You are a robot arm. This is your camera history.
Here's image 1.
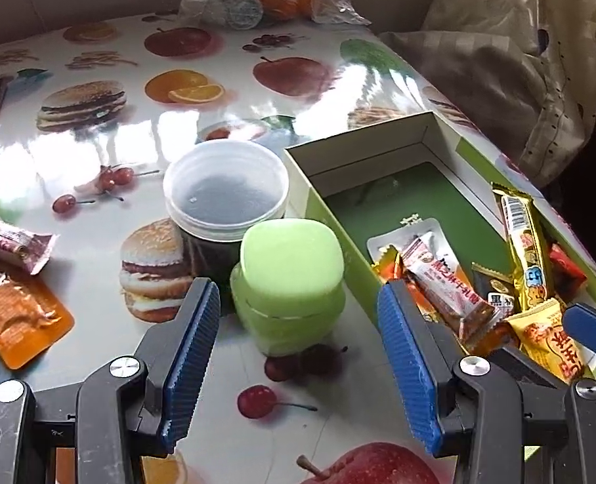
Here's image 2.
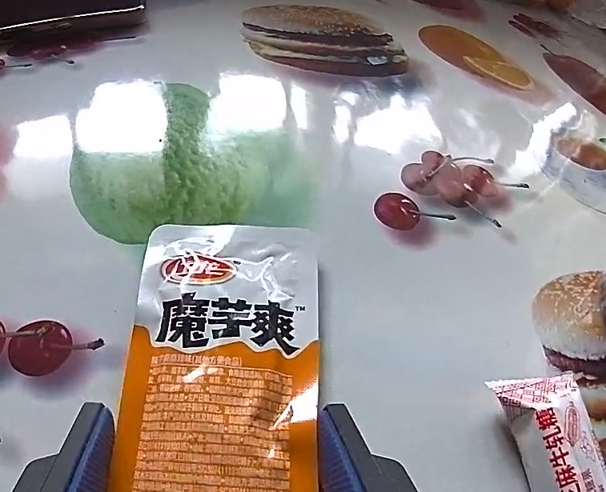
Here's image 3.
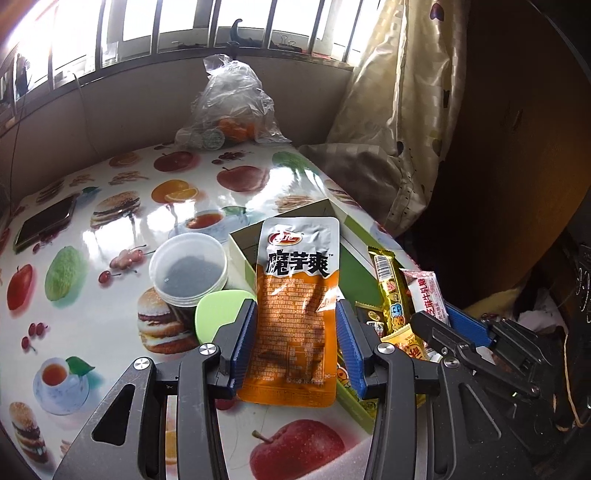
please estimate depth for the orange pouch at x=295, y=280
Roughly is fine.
13 cm

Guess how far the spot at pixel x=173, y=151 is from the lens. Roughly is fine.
40 cm

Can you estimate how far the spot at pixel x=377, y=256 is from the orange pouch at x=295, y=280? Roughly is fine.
14 cm

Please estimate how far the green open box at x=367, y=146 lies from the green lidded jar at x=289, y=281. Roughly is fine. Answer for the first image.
17 cm

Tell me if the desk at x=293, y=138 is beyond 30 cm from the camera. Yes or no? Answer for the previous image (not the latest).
no

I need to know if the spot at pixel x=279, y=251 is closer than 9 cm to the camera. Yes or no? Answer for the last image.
no

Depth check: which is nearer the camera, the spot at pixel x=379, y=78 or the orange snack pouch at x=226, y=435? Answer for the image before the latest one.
the orange snack pouch at x=226, y=435

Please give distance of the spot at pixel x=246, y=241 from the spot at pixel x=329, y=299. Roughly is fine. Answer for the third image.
15 cm

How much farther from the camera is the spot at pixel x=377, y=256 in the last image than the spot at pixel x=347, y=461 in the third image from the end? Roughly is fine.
5 cm

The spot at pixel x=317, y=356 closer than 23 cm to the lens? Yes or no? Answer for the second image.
yes

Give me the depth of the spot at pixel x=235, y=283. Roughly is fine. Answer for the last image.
24 cm

